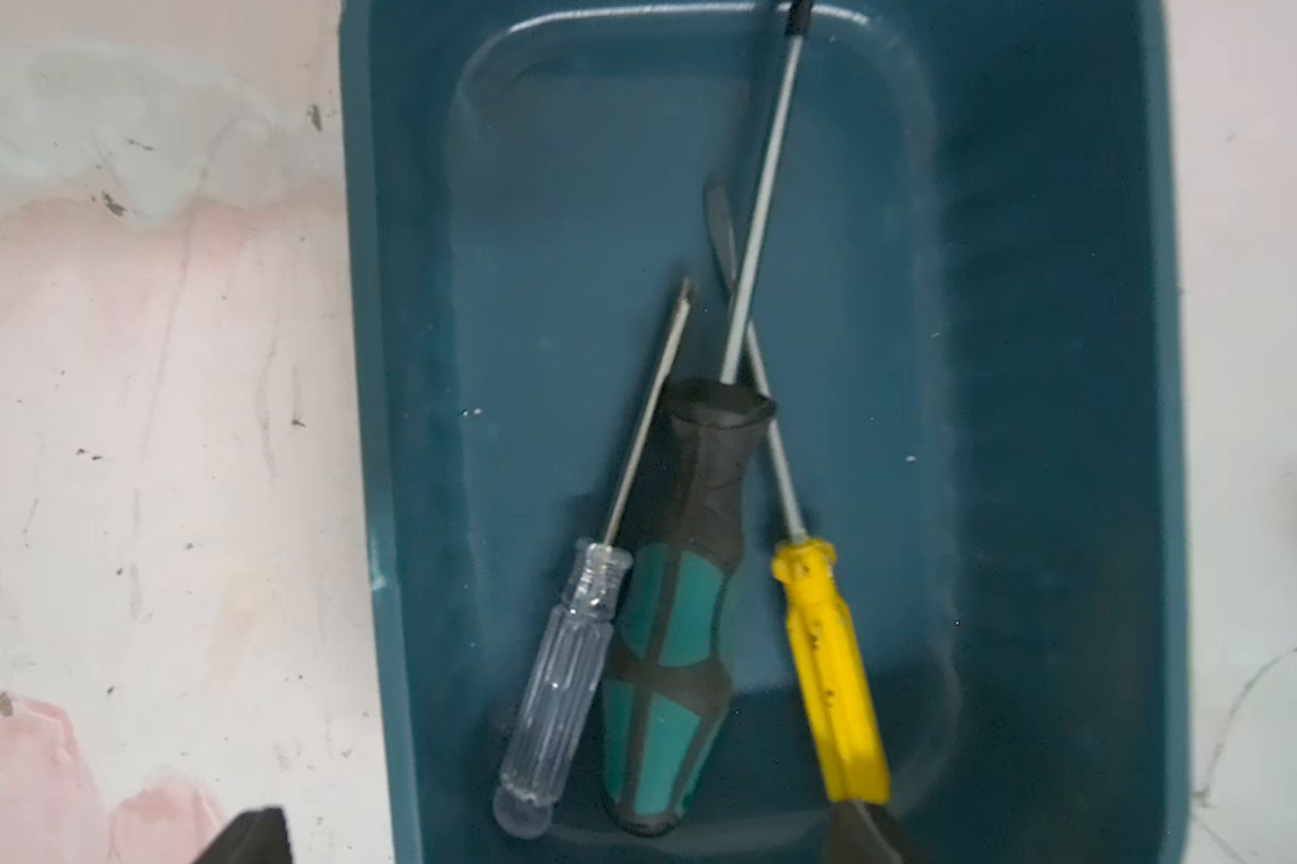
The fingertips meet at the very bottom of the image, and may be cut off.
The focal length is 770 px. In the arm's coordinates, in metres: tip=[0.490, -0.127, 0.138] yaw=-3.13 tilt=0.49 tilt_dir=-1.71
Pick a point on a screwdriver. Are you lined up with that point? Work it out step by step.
Screwdriver: pixel (576, 637)
Spot straight below the gripper: (526, 622)
Gap right in the image ~ 0.012 m
Gap up in the image ~ -0.002 m
Image right, in the arm's axes = (cos(yaw), sin(yaw)) = (cos(-3.13), sin(-3.13)) = (-1.000, -0.012)
Image up, in the arm's axes = (-sin(yaw), cos(yaw)) = (0.012, -1.000)
Move = gap right * image right + gap up * image up = 0.012 * (-1.000, -0.012) + (-0.002) * (0.012, -1.000) = (-0.012, 0.002) m
Goal = tip + move = (0.490, -0.127) + (-0.012, 0.002) = (0.478, -0.125) m
Distance to move = sqrt((-0.012)**2 + 0.002**2) = 0.012 m
Lined up (within 0.02 m)? 0.012 < 0.02, so yes
